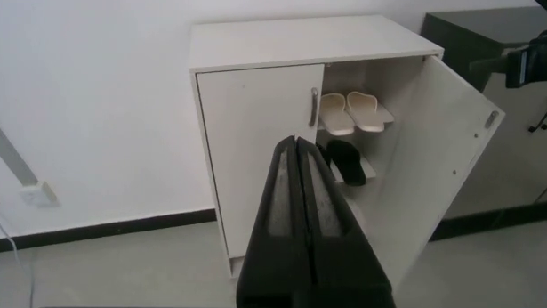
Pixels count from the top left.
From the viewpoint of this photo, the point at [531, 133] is 80.7 cm away.
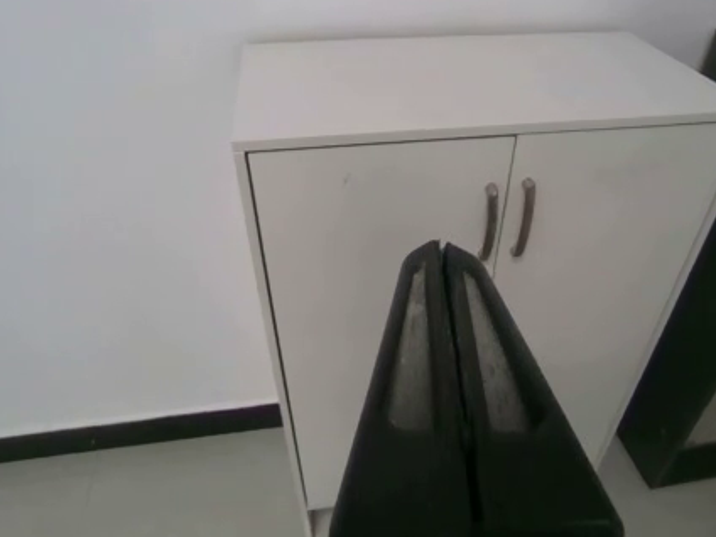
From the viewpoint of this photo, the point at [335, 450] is 72.8 cm away.
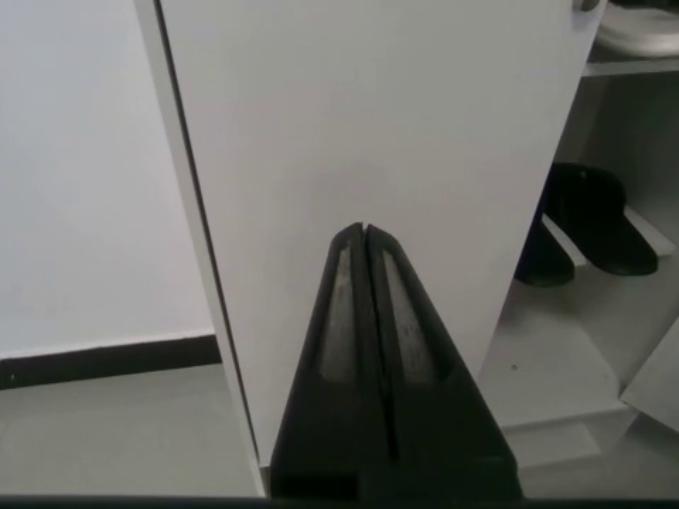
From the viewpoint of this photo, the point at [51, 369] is 70.7 cm away.
